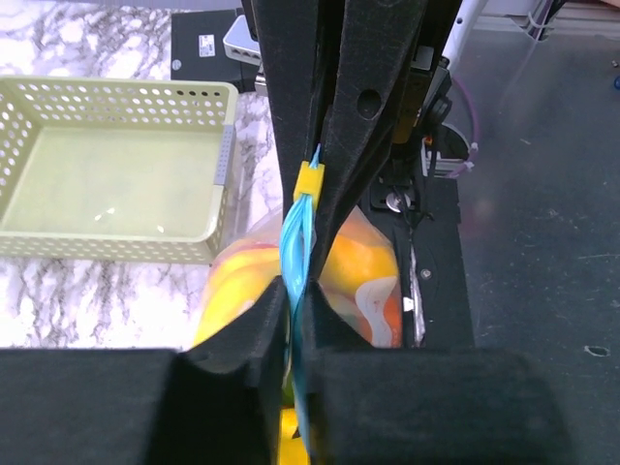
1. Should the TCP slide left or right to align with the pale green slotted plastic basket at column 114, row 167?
Left.
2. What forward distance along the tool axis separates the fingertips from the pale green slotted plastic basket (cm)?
30.5 cm.
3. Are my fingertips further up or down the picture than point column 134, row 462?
Up.
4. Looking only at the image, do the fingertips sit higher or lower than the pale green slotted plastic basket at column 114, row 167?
Lower.
